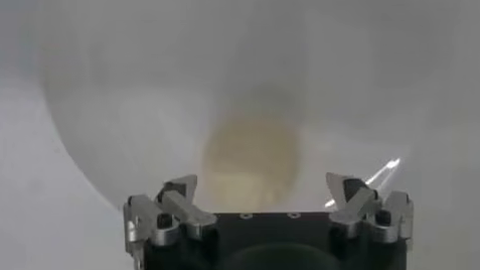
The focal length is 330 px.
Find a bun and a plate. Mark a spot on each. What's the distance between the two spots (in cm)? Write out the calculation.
Bun: at (250, 156), depth ≈ 28.4 cm
Plate: at (174, 45), depth ≈ 26.3 cm
Gap across the image ≈ 10.8 cm
Depth gap = 28.4 − 26.3 = 2.1 cm
Total distance = √(gap across the image² + depth gap²) = √(10.8² + 2.1²) = 11.0 cm
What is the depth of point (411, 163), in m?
0.309
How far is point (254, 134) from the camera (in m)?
0.282
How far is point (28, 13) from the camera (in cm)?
24.8
